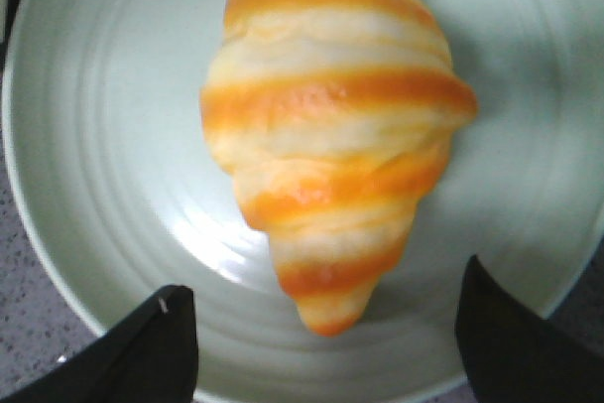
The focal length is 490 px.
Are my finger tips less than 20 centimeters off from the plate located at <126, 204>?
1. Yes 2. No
1.
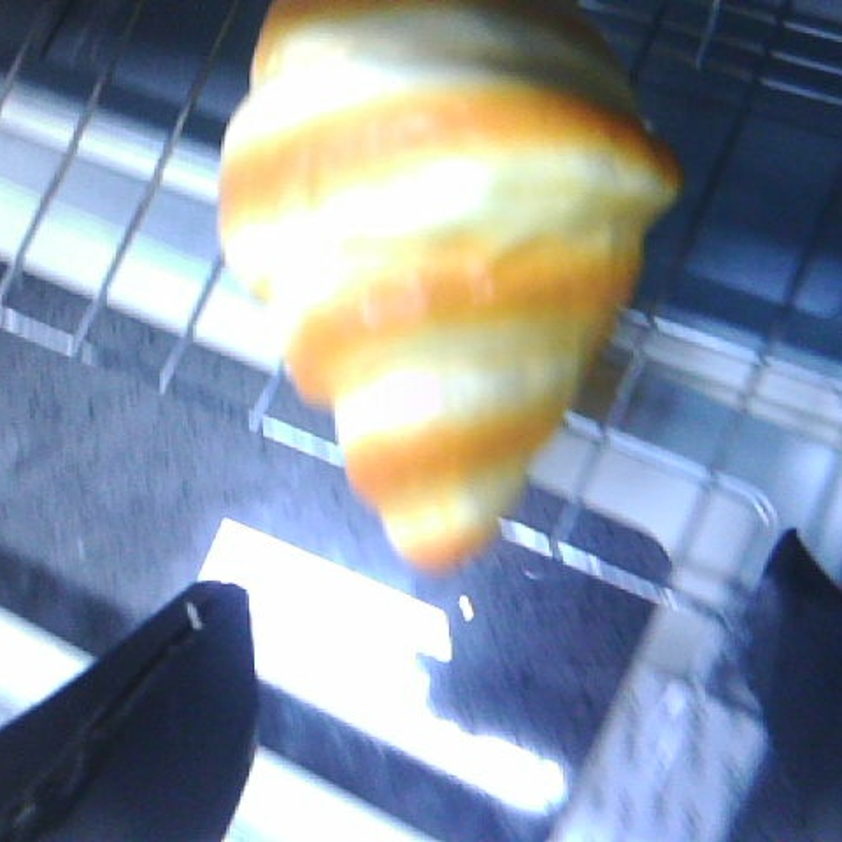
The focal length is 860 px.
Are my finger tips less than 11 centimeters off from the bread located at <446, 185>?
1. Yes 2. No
1.
